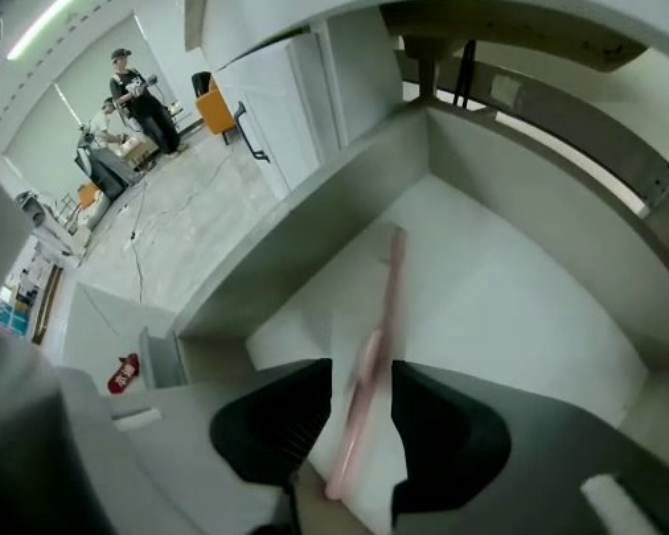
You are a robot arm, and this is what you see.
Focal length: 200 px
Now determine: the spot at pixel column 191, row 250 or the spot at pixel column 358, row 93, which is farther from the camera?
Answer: Of the spot at pixel column 191, row 250 and the spot at pixel column 358, row 93, the more distant from the viewpoint is the spot at pixel column 191, row 250.
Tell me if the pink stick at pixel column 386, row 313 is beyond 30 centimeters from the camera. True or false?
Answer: False.
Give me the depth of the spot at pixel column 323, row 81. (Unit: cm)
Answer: The spot at pixel column 323, row 81 lies at roughly 8.5 centimeters from the camera.
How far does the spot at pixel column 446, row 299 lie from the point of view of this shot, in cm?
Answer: Relative to the camera, the spot at pixel column 446, row 299 sits at a depth of 10.6 centimeters.
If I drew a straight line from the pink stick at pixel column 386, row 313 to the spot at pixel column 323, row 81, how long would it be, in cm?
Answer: The estimated distance from the spot at pixel column 323, row 81 to the pink stick at pixel column 386, row 313 is 13.7 centimeters.
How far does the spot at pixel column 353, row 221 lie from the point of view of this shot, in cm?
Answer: Measured from the camera, the spot at pixel column 353, row 221 is 12.8 centimeters away.
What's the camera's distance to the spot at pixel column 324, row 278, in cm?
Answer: The distance from the camera to the spot at pixel column 324, row 278 comes out to 13.6 centimeters.
